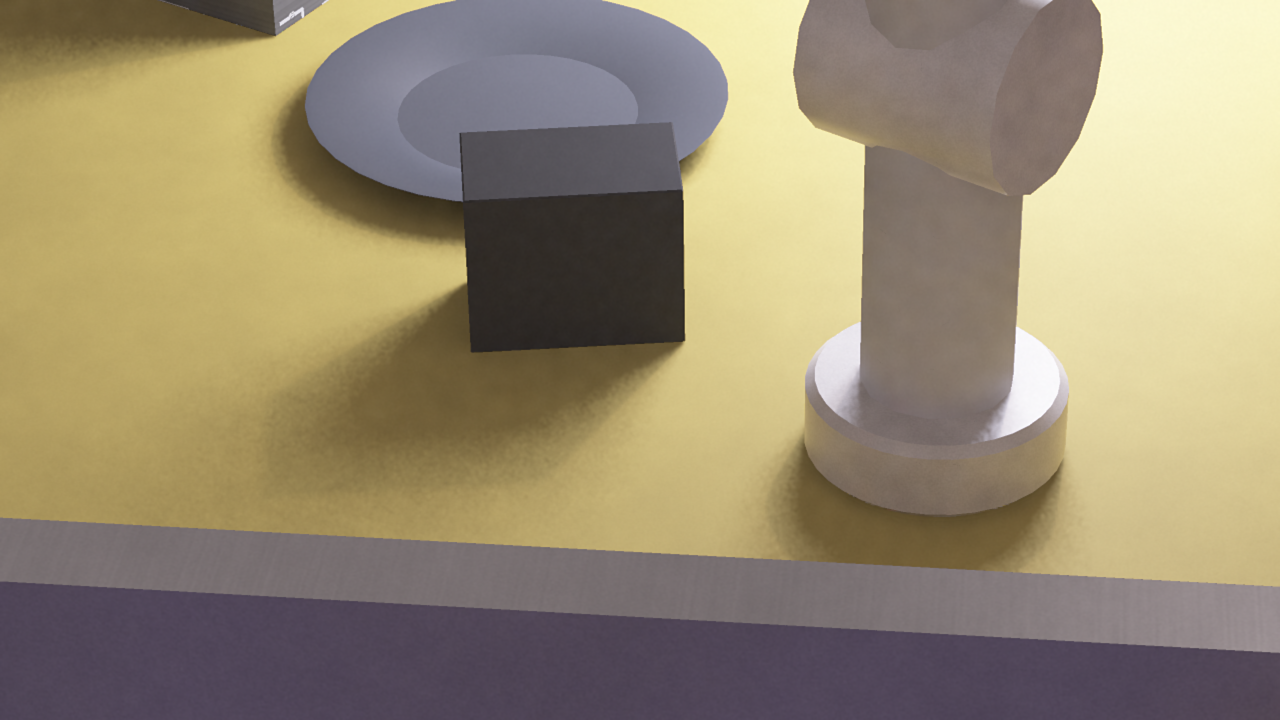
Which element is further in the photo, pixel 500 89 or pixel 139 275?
pixel 500 89

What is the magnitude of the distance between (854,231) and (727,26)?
0.203 meters

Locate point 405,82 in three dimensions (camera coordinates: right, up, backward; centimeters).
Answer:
(-11.4, 13.4, -168.2)

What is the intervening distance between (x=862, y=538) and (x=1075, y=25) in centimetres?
22.3

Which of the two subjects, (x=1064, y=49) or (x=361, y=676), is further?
(x=1064, y=49)

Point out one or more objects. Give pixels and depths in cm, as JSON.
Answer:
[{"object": "box", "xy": [573, 237], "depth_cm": 146.6}]

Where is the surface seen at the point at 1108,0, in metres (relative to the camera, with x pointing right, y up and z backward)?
(0.236, 0.181, -1.751)

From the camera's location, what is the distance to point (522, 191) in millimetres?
1458

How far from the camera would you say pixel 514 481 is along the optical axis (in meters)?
1.417

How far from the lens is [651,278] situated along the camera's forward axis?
1480mm

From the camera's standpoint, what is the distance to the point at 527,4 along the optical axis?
1.729 meters

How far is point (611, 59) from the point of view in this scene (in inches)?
66.75

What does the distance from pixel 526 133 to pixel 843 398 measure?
7.82 inches

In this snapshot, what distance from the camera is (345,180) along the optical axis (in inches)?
63.68

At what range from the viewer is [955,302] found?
4.453ft

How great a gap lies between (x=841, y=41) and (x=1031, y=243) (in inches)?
10.97

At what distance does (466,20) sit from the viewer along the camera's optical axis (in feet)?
5.643
